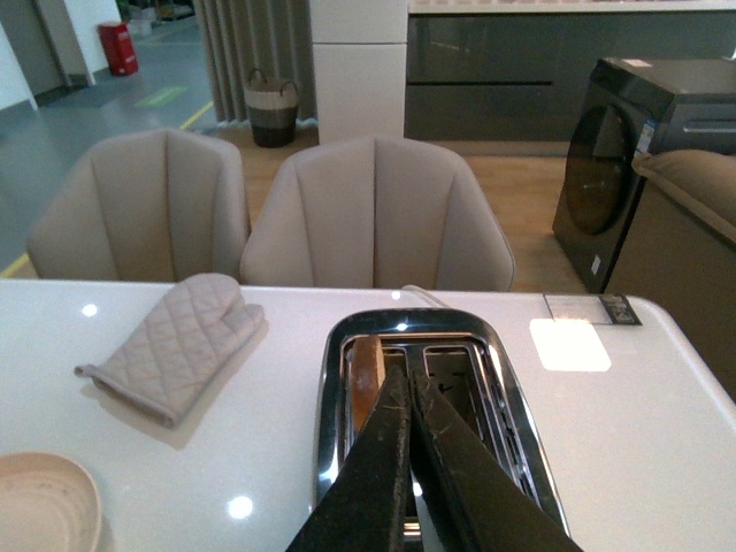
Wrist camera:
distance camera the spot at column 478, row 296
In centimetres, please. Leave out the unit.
75.5
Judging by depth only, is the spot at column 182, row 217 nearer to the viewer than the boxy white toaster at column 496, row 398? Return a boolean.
false
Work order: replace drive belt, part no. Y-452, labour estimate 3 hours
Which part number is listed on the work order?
Y-452
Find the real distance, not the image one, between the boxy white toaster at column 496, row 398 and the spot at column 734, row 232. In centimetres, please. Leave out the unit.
116.3
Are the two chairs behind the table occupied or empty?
empty
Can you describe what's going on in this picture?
A dark gripper reaches over a shiny slotted appliance on a white table, with a quilted mitt and a round dish nearby and padded chairs behind.
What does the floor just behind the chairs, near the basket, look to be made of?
It looks like wood or a wood-effect material.
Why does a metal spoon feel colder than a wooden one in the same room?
Metal conducts heat away from your hand faster than wood does.
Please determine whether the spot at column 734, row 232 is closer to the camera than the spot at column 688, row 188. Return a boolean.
true
